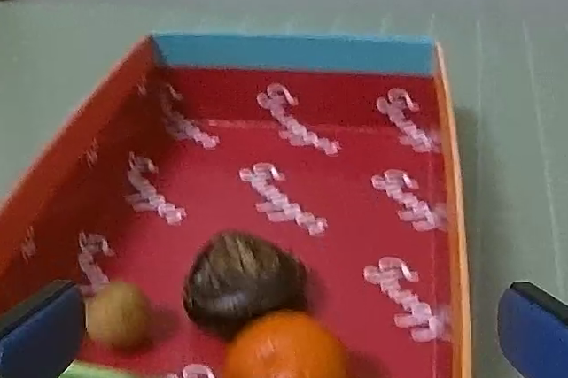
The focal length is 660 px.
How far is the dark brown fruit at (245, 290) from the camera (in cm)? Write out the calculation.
Actual span ≈ 4.1 cm
Endpoints: (225, 339), (268, 240)
Apparent span = sqrt((268 - 225)^2 + (339 - 240)^2) = 108 px
Depth = focal length * actual span / apparent span = 660 * 4.1 / 108 = 25.1 cm
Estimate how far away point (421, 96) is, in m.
0.360
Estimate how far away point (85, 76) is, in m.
0.462
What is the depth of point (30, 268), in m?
0.245
